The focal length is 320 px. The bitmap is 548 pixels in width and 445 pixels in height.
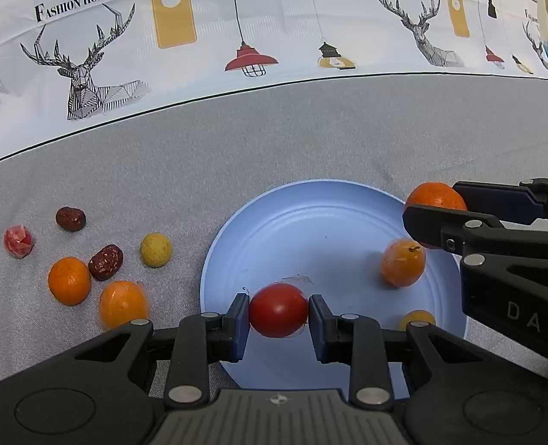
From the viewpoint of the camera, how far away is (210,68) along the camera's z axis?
42.2cm

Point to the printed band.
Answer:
(291,24)

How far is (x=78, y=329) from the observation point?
8.09 inches

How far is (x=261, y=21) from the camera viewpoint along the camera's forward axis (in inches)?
17.18

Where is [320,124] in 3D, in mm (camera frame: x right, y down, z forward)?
(54, -117, 364)

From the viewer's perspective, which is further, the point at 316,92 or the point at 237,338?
the point at 316,92

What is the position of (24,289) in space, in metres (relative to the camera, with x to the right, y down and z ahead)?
(-0.226, 0.059, 0.219)

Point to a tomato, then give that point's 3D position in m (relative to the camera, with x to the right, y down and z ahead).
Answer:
[278,310], at (0.002, 0.039, 0.139)

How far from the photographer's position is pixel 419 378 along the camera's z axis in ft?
0.236

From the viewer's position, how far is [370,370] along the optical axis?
7.0 cm

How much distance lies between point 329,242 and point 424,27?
0.560m

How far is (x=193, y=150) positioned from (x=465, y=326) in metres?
0.304

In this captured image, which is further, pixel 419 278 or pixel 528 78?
pixel 528 78

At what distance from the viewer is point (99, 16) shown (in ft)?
1.179

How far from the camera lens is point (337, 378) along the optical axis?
0.196 metres

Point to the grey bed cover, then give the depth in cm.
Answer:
(334, 135), 35.3 cm

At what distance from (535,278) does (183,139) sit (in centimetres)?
34.2

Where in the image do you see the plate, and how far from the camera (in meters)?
(325, 221), 0.273 meters

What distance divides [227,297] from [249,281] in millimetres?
23

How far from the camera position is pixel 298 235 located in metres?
0.265
